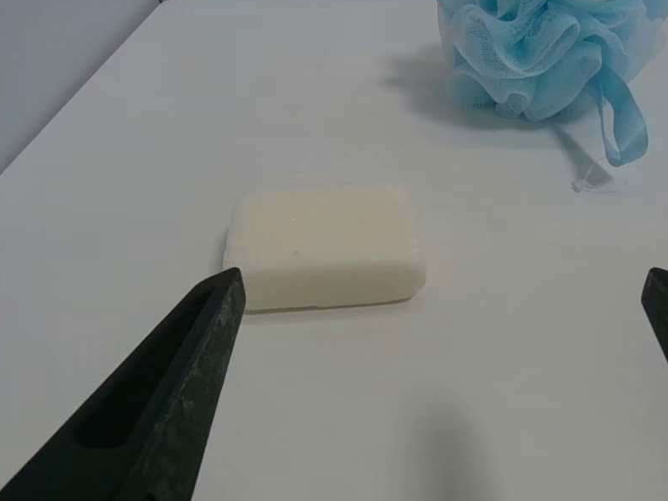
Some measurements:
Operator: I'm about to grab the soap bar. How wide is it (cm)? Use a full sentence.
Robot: The physical width of the soap bar comes out to 8.3 centimetres.
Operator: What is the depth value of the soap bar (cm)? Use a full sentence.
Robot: The camera sees the soap bar at a depth of 23.0 centimetres.
